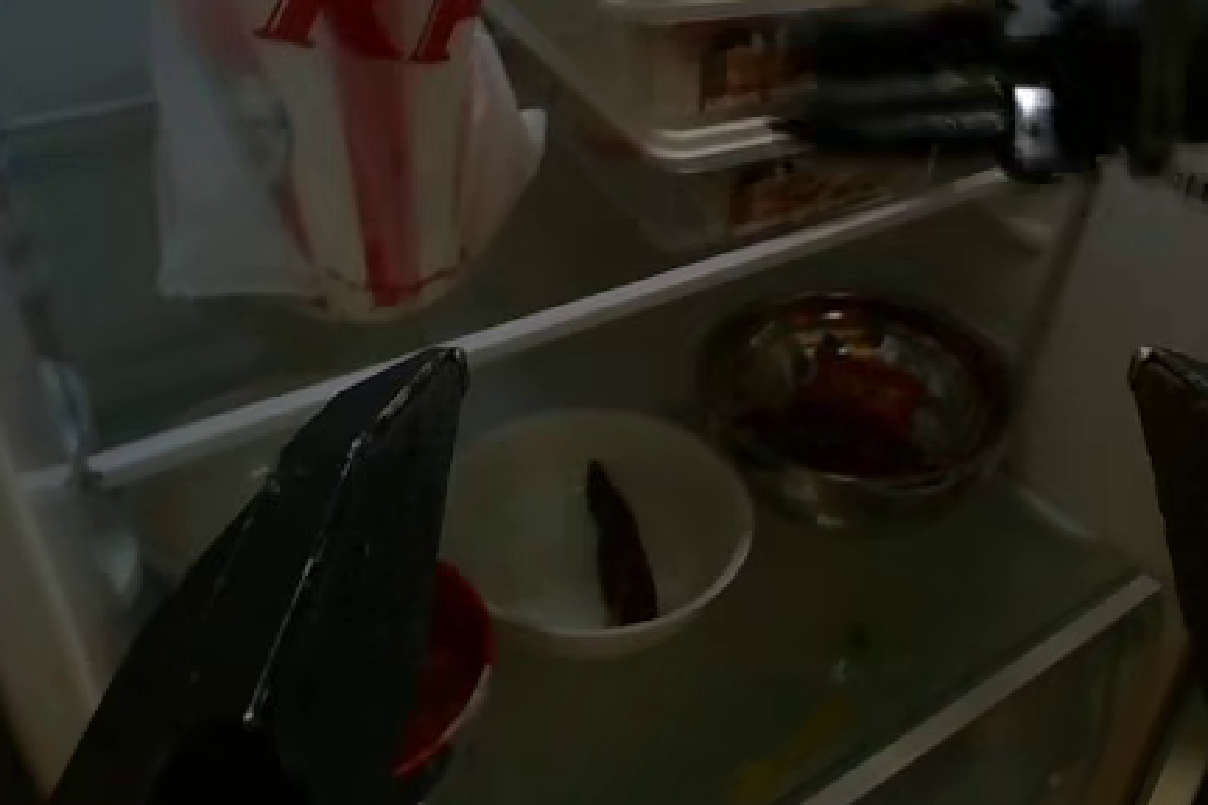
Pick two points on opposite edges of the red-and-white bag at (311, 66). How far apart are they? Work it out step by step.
Actual span ≈ 10.7 cm
Opposite edges: (153, 72), (500, 60)
Span in pixels = √((500 − 153)² + (72 − 60)²) = 347 px
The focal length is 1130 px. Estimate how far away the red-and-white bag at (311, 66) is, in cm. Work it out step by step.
Depth = focal length × actual span ÷ span in pixels = 1130 × 10.7 ÷ 347 = 34.8 cm
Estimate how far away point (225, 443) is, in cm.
34.4
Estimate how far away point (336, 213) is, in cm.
36.9
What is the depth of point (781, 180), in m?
0.451
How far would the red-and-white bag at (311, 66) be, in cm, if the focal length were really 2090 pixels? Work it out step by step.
Depth = focal length × actual span ÷ span in pixels = 2090 × 10.7 ÷ 347 = 64.4 cm
